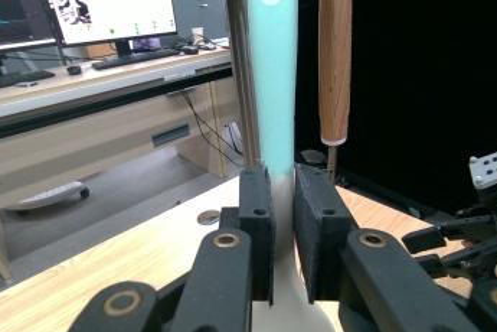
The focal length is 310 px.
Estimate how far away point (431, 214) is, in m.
1.241
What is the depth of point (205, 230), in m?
0.571
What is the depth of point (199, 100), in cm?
163.4
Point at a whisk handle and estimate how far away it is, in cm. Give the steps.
Location: (334, 74)
Opposite edges: (319, 72), (349, 72)
Size in pixels = 349 - 319 = 30 px
Real size ≈ 1.7 cm
Distance = focal length · real size / size in pixels = 310 · 1.7 / 30 = 17.6 cm
